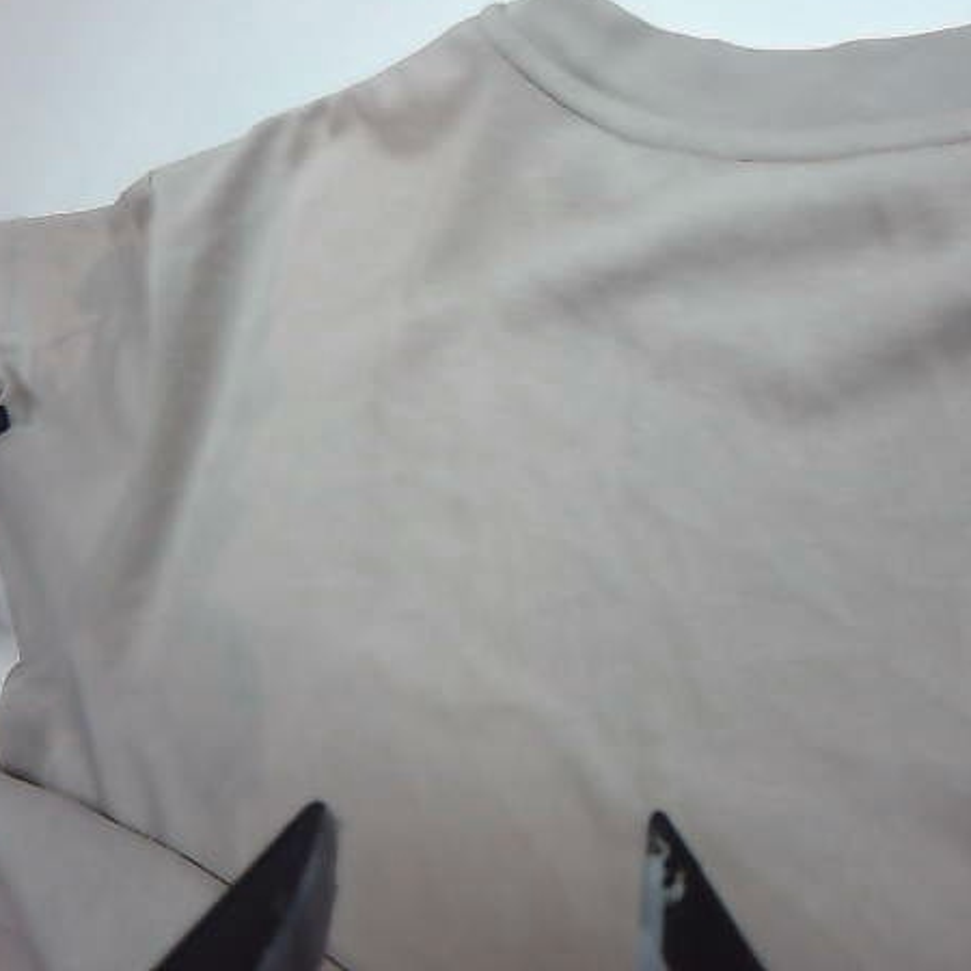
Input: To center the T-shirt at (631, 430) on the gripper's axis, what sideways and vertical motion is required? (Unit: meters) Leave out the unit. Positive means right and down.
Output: [0.019, 0.039]
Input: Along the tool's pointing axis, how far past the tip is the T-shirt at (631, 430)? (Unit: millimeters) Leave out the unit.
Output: 145
